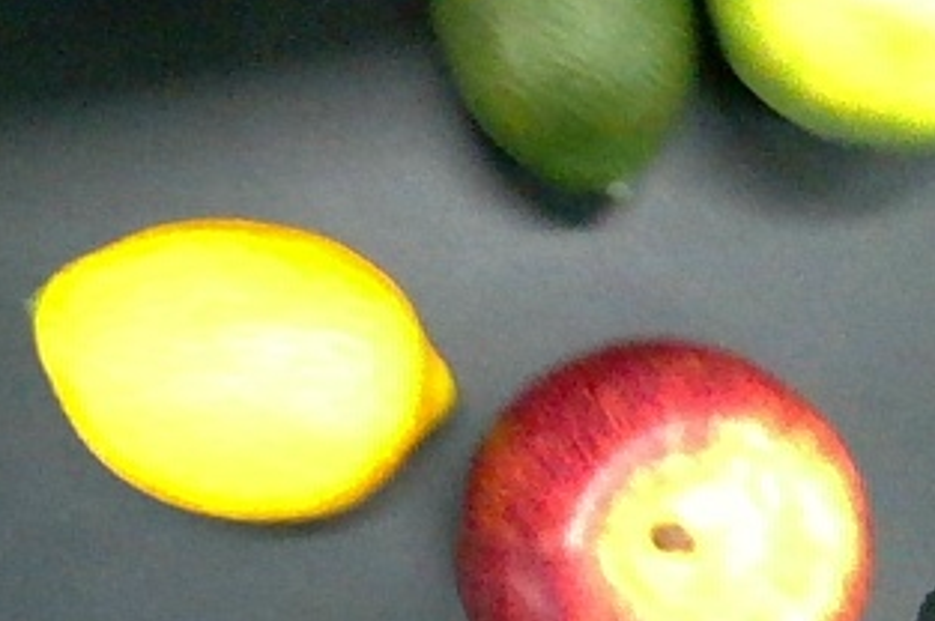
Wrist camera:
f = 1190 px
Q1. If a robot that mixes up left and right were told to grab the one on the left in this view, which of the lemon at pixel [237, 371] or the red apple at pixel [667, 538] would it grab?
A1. The red apple

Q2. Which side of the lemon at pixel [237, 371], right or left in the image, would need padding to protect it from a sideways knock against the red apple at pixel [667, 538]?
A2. Right

